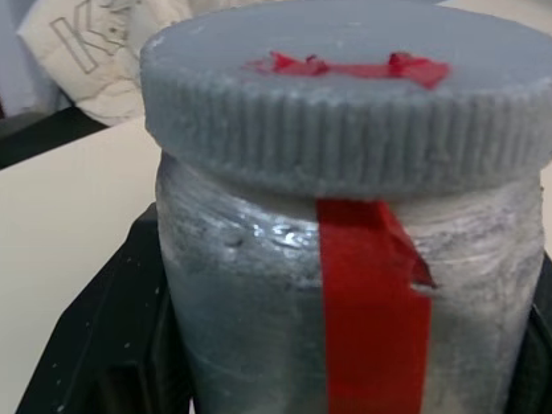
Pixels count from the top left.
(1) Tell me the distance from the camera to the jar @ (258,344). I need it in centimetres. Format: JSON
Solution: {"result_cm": 5.8}
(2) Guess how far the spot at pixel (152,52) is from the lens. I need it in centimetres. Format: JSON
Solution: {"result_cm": 6.0}
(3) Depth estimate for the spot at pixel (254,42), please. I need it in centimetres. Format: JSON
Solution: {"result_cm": 6.3}
